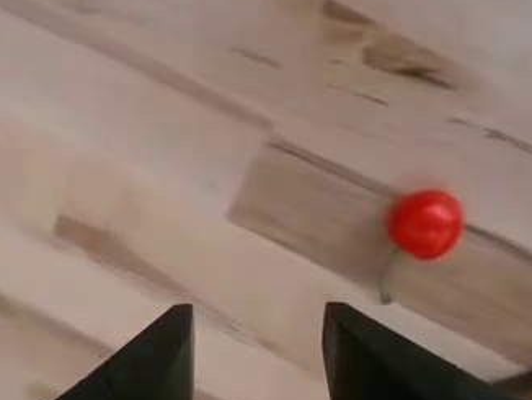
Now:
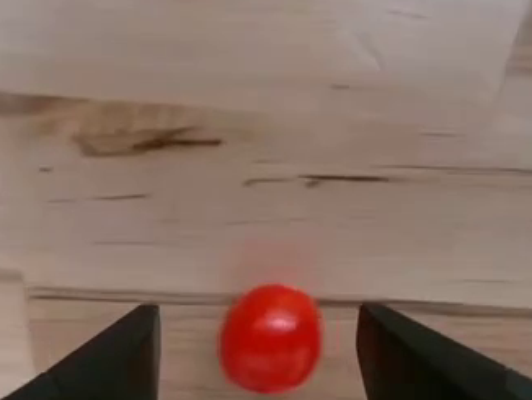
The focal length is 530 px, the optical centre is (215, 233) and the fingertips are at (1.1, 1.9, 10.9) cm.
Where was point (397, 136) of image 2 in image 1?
out of view
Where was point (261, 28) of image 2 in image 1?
[516, 28]
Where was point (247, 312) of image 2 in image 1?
[417, 201]
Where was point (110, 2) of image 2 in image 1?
out of view
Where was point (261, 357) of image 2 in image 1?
[414, 231]
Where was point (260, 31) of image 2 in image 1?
[514, 29]
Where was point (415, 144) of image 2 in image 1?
out of view
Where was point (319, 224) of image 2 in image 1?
[481, 164]
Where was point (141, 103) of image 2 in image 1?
[419, 45]
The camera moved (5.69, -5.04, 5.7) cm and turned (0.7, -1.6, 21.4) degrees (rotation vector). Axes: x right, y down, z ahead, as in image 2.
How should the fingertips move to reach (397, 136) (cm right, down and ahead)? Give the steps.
In image 1: out of view, so can't triangulate
Depth ≈ 10.7 cm
Right of the camera = (x - centre x) * depth / focal length = (397 - 215) * 10.7 / 530 = 3.7 cm
Down from the camera = (y - centre y) * depth / focal length = (136 - 233) * 10.7 / 530 = -2.0 cm
Offset = (right, down, depth) - fingertips = (3.7, -2.0, 10.7) - (1.1, 1.9, 10.9) = (2.6, -3.9, -0.2) cm
Would the fingertips close on that exact spot? no
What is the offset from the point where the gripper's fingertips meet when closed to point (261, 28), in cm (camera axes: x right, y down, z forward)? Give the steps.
In image 1: (516, 28)
Lens distortion: small
With the camera's turn undone = (516, 28) rotated by (-0.7, 1.6, -21.4) degrees = (438, -67)
Disparity in x = 438 - 261 = 177 px
Pixels from centre = 438 - 215 = 223 px
Depth = (focal length * move right - pixels from centre * move ahead) / disparity = (530 * 5.69 - 223 * 5.7) / 177 = (3015.7 - 1271.1) / 177 = 1744.6 / 177 = 9.9 cm
Right of the camera = (x - centre x) * depth / focal length = (261 - 215) * 9.9 / 530 = 0.9 cm
Down from the camera = (y - centre y) * depth / focal length = (28 - 233) * 9.9 / 530 = -3.8 cm
Offset = (right, down, depth) - fingertips = (0.9, -3.8, 9.9) - (1.1, 1.9, 10.9) = (-0.2, -5.7, -1.0) cm
Would the fingertips close on that exact spot? no
